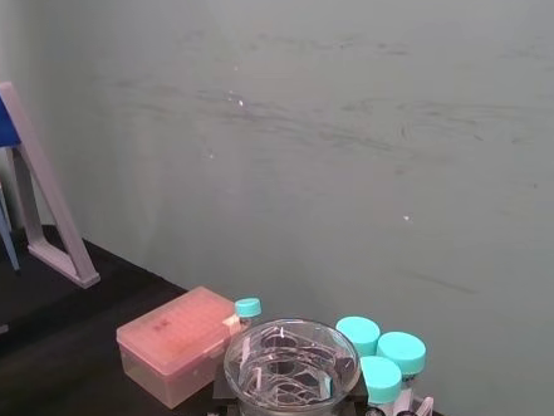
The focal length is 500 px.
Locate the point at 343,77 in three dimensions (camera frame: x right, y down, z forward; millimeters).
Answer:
(97, -192, 728)

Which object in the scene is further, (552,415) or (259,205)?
(259,205)

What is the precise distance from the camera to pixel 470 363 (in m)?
0.747

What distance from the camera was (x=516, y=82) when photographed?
23.28 inches

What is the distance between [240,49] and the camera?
83.1 centimetres

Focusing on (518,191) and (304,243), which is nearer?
(518,191)

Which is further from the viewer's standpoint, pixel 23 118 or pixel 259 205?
pixel 259 205

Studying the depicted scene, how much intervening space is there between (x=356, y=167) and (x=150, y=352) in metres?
0.433

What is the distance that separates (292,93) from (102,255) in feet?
1.281

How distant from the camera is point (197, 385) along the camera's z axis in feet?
1.579

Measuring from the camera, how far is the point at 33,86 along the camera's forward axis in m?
1.328

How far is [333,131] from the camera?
768 mm

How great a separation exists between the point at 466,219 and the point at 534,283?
0.115m

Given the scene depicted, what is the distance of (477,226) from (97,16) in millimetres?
877

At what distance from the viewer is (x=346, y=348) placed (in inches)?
6.00

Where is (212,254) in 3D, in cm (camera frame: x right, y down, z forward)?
(-13.8, 10.0, 105.7)

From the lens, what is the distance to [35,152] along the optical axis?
24.06 inches
